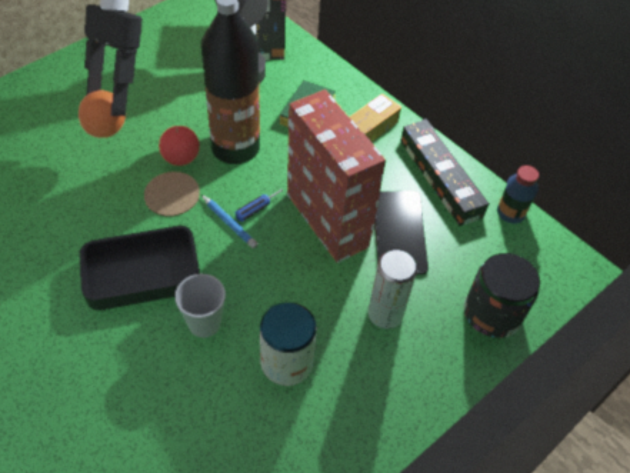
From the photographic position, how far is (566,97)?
143.2 cm

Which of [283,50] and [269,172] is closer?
[269,172]

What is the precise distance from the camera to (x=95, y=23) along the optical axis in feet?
3.569

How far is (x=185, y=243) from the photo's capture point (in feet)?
3.660

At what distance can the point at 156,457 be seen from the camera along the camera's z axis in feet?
3.030

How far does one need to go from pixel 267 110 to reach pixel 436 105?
593 millimetres

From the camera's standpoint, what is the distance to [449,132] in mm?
1762

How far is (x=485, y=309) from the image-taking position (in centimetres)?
100.4

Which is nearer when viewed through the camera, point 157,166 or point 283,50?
point 157,166

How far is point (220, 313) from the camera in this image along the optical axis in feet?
3.247

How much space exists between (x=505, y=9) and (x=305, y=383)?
879mm

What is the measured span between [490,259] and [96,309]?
0.575 metres

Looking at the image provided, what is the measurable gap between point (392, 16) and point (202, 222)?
0.829 meters

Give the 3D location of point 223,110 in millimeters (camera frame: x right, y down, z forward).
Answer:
(-147, -201, 1115)

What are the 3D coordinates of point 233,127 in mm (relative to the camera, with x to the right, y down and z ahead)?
(-134, -178, 1145)

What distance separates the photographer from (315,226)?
3.712 ft
